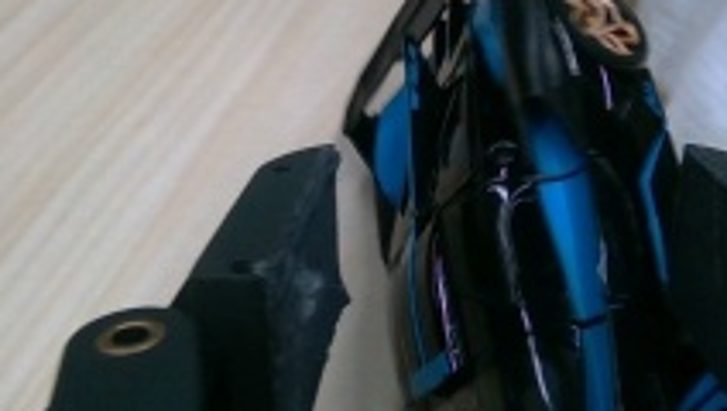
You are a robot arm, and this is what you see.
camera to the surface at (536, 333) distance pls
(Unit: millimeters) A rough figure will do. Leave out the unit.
87
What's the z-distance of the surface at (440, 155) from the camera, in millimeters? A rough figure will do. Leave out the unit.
109
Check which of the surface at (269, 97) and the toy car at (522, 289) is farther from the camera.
surface at (269, 97)
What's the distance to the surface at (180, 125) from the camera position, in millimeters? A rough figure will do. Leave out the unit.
204
